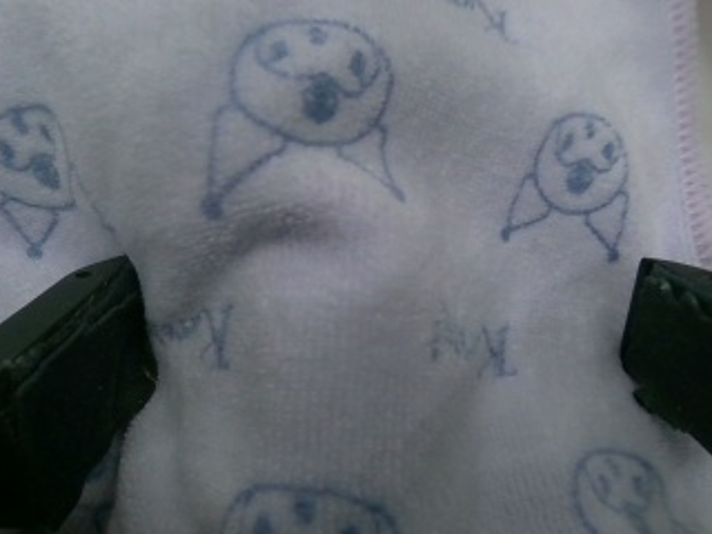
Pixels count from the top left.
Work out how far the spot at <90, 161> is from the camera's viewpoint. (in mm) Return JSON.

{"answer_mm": 80}

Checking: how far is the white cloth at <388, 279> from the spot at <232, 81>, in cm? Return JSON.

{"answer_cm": 4}

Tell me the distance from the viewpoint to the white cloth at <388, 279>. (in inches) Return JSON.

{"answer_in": 3}

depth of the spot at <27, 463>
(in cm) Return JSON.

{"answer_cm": 6}

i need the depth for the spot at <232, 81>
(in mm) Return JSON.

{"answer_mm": 73}

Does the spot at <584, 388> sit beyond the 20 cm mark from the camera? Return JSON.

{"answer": false}

